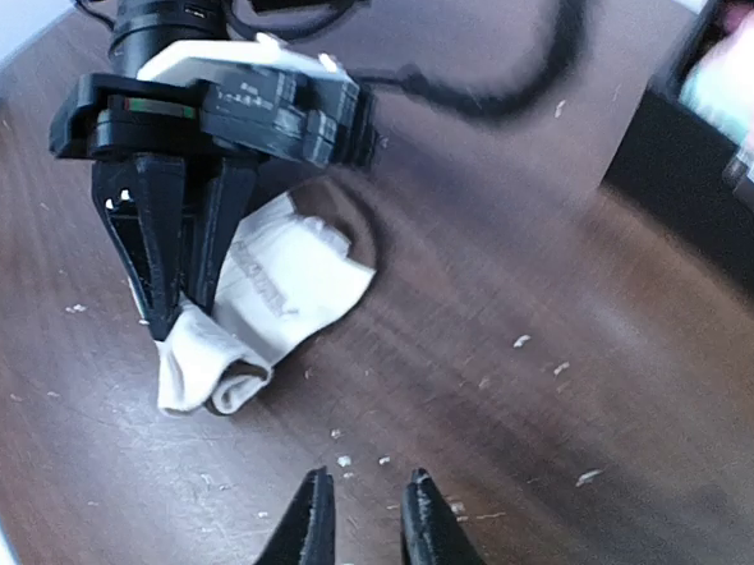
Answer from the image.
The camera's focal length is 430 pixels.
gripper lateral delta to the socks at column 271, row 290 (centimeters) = left by 4.3
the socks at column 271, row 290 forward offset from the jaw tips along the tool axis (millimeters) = 113
